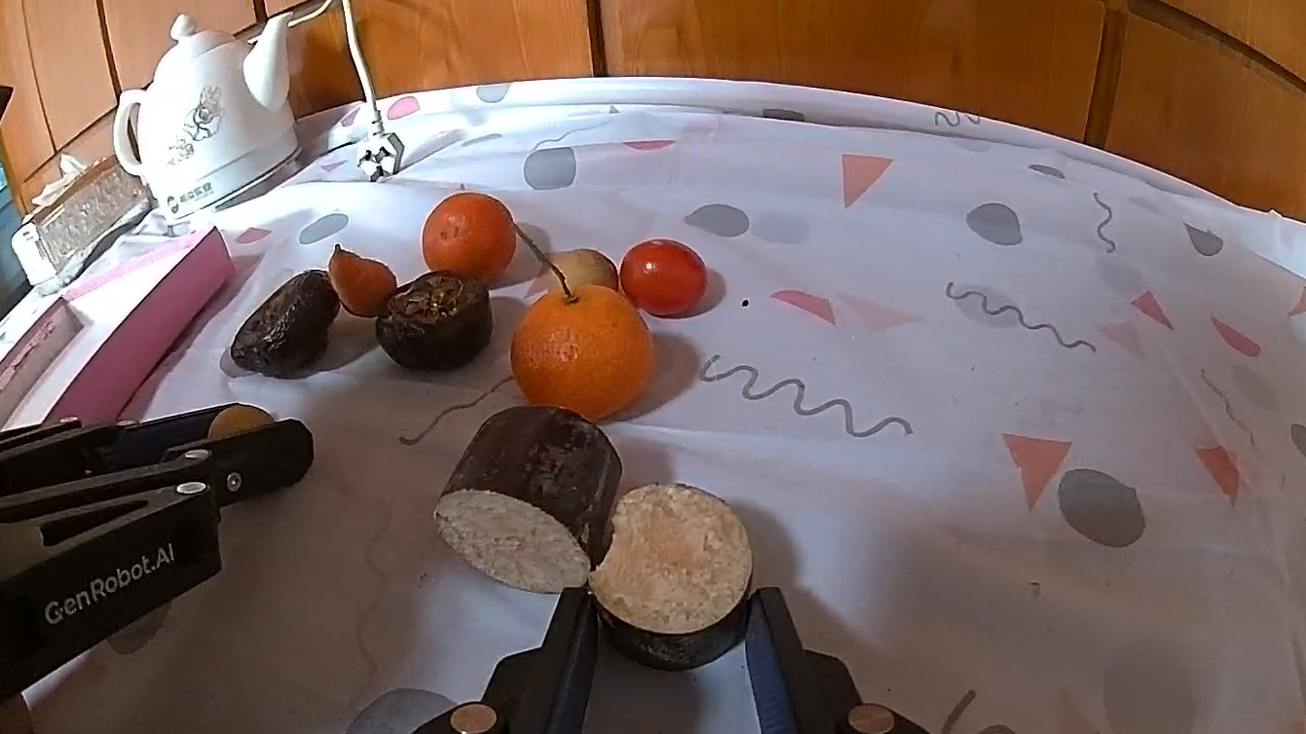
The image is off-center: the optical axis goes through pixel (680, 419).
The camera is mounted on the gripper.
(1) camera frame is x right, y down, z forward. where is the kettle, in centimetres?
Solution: (-36.5, -25.2, 32.0)
